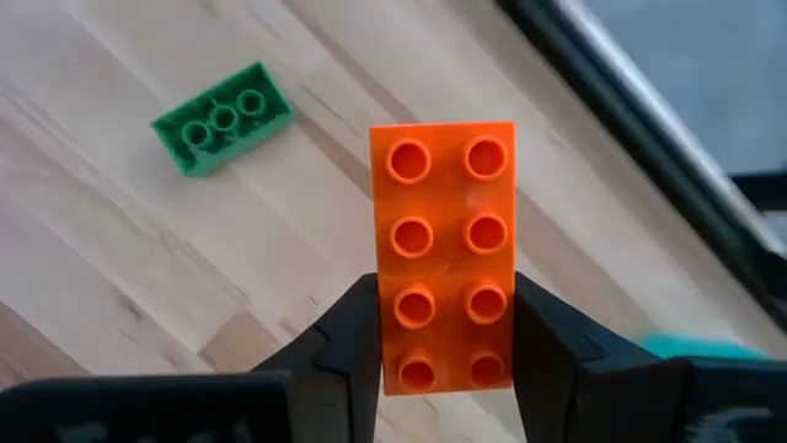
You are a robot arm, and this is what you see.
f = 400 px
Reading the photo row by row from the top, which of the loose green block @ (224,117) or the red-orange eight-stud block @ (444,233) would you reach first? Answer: the loose green block
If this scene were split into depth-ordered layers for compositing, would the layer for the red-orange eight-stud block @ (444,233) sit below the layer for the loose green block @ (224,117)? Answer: no
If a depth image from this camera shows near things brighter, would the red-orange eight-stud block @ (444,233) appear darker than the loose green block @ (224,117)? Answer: no
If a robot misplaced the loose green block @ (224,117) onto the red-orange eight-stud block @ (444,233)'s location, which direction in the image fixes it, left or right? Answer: left
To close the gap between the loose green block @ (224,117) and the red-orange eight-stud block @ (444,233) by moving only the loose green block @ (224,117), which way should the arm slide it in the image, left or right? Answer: right
